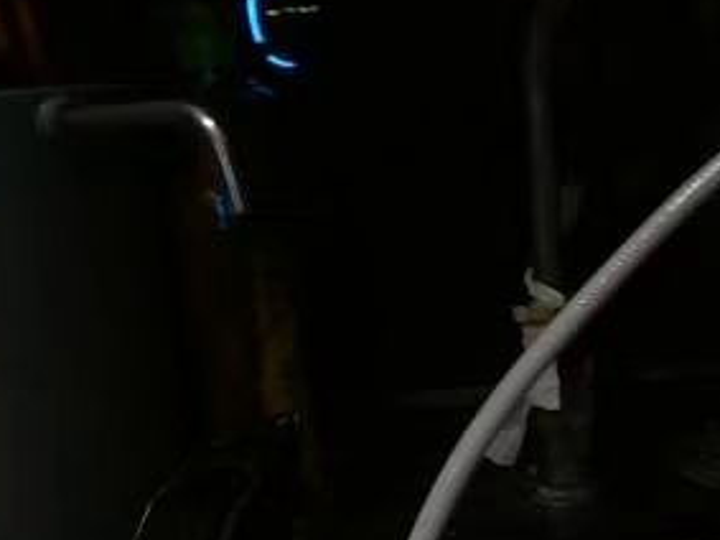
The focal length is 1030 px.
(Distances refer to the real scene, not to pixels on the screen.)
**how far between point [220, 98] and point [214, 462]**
approximately 43.4 cm

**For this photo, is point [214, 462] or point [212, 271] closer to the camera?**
point [214, 462]

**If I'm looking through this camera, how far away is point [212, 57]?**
approximately 50.7 cm

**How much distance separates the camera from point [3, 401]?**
approximately 44.1 cm

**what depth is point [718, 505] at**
approximately 51.2 cm

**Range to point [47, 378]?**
approximately 44.3 cm

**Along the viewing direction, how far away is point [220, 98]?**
approximately 51.1 cm

